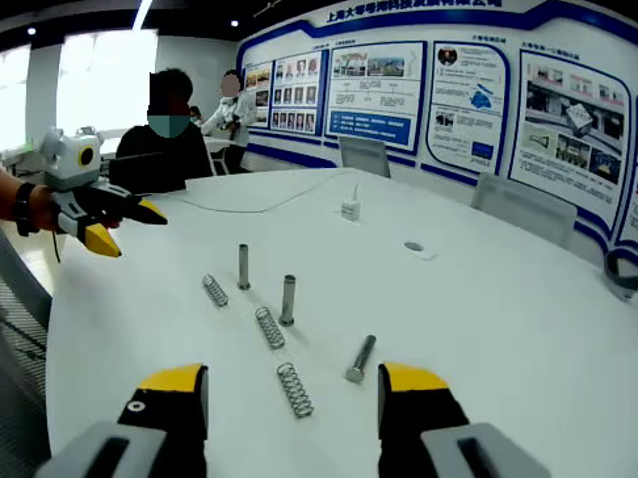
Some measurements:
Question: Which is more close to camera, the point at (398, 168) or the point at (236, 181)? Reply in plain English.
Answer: That would be the point at (236, 181).

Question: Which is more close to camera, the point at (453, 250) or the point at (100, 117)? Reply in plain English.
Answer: That would be the point at (453, 250).

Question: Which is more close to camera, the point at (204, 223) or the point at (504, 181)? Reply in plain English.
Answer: That would be the point at (204, 223).

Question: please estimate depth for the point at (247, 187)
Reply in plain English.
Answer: I'd say 800 millimeters.

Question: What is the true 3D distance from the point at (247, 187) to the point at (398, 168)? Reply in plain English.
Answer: roughly 1945 millimeters

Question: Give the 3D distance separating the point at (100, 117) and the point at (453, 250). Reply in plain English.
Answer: Straight line: 4889 millimeters.

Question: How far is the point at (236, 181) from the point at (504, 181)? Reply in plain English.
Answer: 954 millimeters or so.

